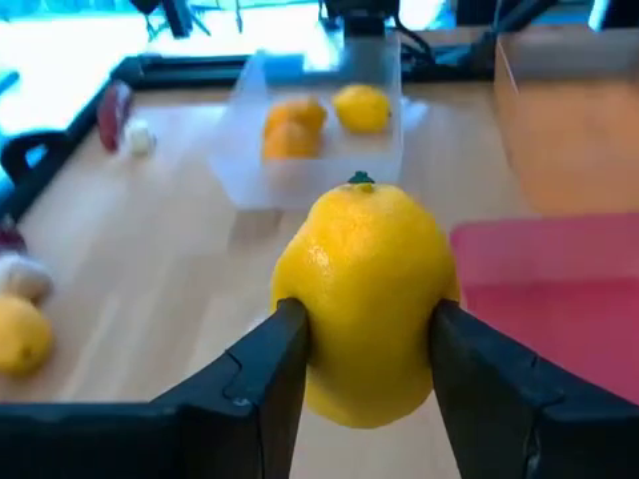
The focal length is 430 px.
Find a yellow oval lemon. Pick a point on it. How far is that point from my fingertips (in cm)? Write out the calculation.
Where the fingertips would meet: at (372, 319), depth ≈ 11.0 cm
Yellow oval lemon: at (366, 300), depth ≈ 9.1 cm
Ahead = object depth - fingertip depth = 9.1 - 11.0 = -1.9 cm
Right of the fingertips ≈ -0.3 cm
Down from the fingertips ≈ -0.7 cm
Total distance = √(ahead² + right² + down²) = √((-1.9)² + (-0.3)² + (-0.7)²) = 2.0 cm
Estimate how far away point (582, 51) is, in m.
0.530
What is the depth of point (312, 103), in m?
0.493
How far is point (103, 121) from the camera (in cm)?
54.1
